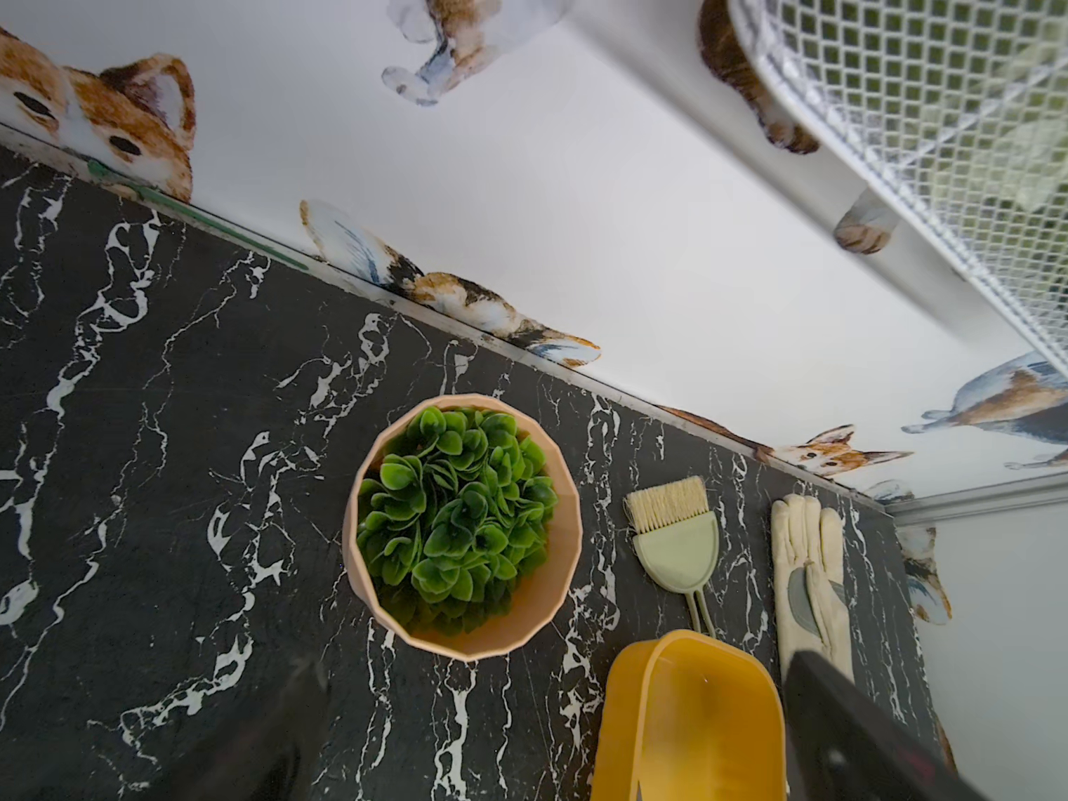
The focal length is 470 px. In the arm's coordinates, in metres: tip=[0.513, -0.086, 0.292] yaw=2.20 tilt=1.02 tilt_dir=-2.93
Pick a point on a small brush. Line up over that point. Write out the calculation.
Small brush: at (671, 519)
Where the gripper would land: (331, 651)
Error right in the image ≈ 0.304 m
Error up in the image ≈ 0.112 m
Image right, in the arm's axes = (cos(yaw), sin(yaw)) = (cos(2.20), sin(2.20)) = (-0.589, 0.808)
Image up, in the arm's axes = (-sin(yaw), cos(yaw)) = (-0.808, -0.589)
Move = error right · image right + error up · image up = 0.304 · (-0.589, 0.808) + 0.112 · (-0.808, -0.589) = (-0.270, 0.180) m
Target = tip + move = (0.513, -0.086) + (-0.270, 0.180) = (0.243, 0.094) m
Distance to move = √((-0.270)² + 0.180²) = 0.324 m
Lined up before the move (within 0.02 m)? 0.324 ≥ 0.02, so no
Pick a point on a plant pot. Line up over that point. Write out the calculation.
Plant pot: at (541, 594)
Where the gripper would land: (331, 651)
Error right in the image ≈ 0.093 m
Error up in the image ≈ 0.029 m
Image right, in the arm's axes = (cos(yaw), sin(yaw)) = (cos(2.20), sin(2.20)) = (-0.589, 0.808)
Image up, in the arm's axes = (-sin(yaw), cos(yaw)) = (-0.808, -0.589)
Move = error right · image right + error up · image up = 0.093 · (-0.589, 0.808) + 0.029 · (-0.808, -0.589) = (-0.078, 0.058) m
Target = tip + move = (0.513, -0.086) + (-0.078, 0.058) = (0.435, -0.028) m
Distance to move = √((-0.078)² + 0.058²) = 0.097 m
Lined up before the move (within 0.02 m)? 0.097 ≥ 0.02, so no
